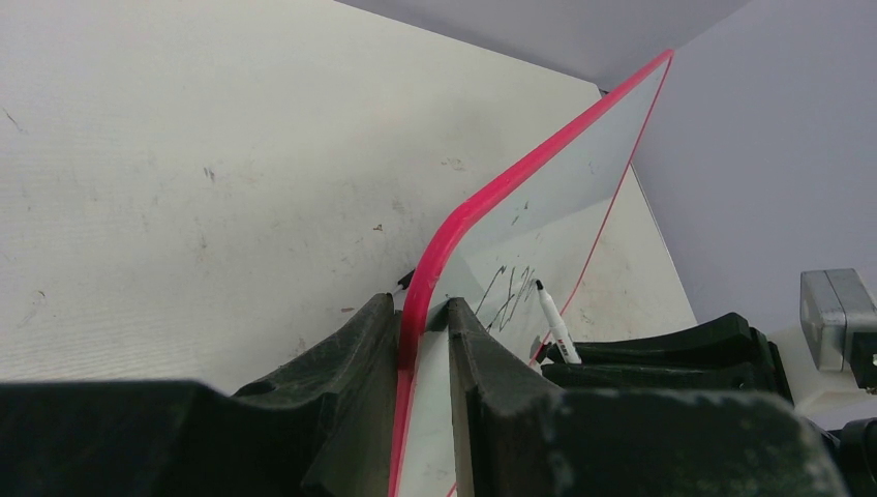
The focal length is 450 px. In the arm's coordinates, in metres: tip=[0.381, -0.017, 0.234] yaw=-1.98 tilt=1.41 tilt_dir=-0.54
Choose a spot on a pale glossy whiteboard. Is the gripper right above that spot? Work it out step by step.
Pale glossy whiteboard: at (519, 235)
Going straight down, the gripper lands at: (420, 304)
Error right in the picture ~ 0.045 m
Error up in the picture ~ 0.040 m
Picture right, in the arm's axes = (cos(yaw), sin(yaw)) = (cos(-1.98), sin(-1.98)) = (-0.398, -0.917)
Picture up, in the arm's axes = (-sin(yaw), cos(yaw)) = (0.917, -0.398)
Move = error right * picture right + error up * picture up = 0.045 * (-0.398, -0.917) + 0.040 * (0.917, -0.398) = (0.019, -0.057) m
Target = tip + move = (0.381, -0.017) + (0.019, -0.057) = (0.400, -0.074) m
Distance to move = sqrt(0.019**2 + (-0.057)**2) = 0.060 m
Lined up (within 0.02 m)? 0.060 >= 0.02, so no
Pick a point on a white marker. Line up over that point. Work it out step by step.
White marker: at (558, 330)
Going straight down, the gripper lands at: (420, 304)
Error right in the picture ~ 0.166 m
Error up in the picture ~ 0.042 m, ignoring height (the point only appears below the landing spot because of the viewpoint)
Picture right, in the arm's axes = (cos(yaw), sin(yaw)) = (cos(-1.98), sin(-1.98)) = (-0.398, -0.917)
Picture up, in the arm's axes = (-sin(yaw), cos(yaw)) = (0.917, -0.398)
Move = error right * picture right + error up * picture up = 0.166 * (-0.398, -0.917) + 0.042 * (0.917, -0.398) = (-0.028, -0.169) m
Target = tip + move = (0.381, -0.017) + (-0.028, -0.169) = (0.353, -0.186) m
Distance to move = sqrt((-0.028)**2 + (-0.169)**2) = 0.171 m
Lined up to begin with (within 0.02 m)? 0.171 >= 0.02, so no
